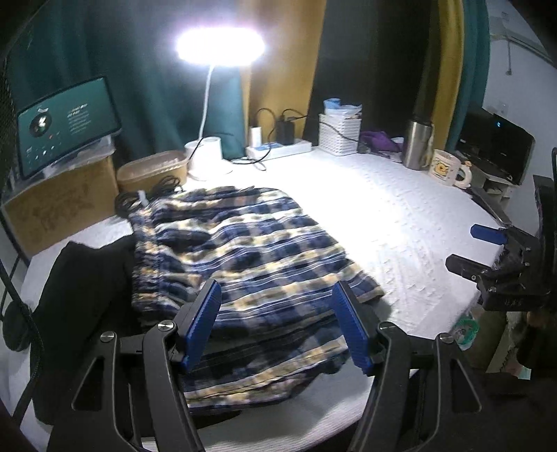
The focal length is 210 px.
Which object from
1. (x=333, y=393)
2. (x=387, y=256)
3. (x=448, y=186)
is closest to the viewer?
(x=333, y=393)

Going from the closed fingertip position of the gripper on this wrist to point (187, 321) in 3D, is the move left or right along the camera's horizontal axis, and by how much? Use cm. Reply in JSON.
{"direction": "left", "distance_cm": 3.6}

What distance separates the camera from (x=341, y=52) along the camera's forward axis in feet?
1.532

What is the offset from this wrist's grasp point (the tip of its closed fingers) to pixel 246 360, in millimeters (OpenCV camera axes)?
(-26, 75, 26)

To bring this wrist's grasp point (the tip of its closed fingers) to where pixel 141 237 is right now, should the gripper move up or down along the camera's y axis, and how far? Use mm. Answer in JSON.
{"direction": "up", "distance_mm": 27}

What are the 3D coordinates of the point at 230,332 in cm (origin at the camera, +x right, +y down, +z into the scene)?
(-3.9, 8.7, 16.4)

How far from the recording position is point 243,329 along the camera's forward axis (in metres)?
0.167

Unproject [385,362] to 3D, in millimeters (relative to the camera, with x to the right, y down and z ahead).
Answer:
(36, 43, 54)

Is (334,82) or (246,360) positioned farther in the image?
(334,82)

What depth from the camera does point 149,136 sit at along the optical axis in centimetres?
42.5

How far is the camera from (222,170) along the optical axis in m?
0.470

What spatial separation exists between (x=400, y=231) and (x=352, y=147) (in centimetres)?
36.1

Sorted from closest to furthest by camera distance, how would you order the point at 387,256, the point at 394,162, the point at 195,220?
the point at 195,220 → the point at 387,256 → the point at 394,162

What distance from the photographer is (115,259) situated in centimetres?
23.2

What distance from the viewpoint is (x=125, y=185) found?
34.3cm

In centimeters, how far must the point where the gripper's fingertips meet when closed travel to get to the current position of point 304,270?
11.5

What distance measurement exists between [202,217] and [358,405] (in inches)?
11.00

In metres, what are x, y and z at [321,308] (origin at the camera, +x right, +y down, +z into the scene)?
(0.043, 0.076, 0.195)

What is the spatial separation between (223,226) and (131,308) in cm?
15.7

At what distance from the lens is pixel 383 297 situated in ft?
0.776

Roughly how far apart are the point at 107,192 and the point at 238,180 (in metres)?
0.283

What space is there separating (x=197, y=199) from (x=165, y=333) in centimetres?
22.1

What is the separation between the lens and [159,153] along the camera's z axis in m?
0.445

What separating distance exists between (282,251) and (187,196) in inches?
5.50

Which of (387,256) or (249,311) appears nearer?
(249,311)

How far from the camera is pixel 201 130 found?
45.2cm

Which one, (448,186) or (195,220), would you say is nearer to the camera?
(195,220)
